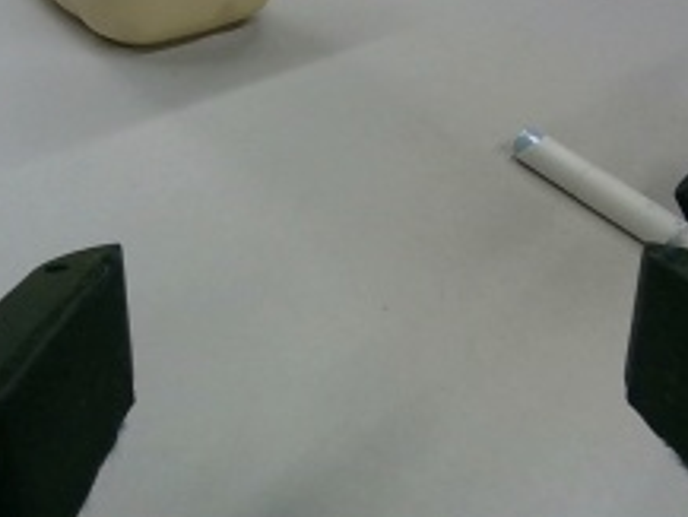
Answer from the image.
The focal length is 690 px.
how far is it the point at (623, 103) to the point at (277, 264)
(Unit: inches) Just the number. 7.8
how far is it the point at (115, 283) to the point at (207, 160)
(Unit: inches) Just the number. 5.2
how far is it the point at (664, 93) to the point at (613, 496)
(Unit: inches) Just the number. 8.9
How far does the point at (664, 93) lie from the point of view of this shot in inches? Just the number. 12.7
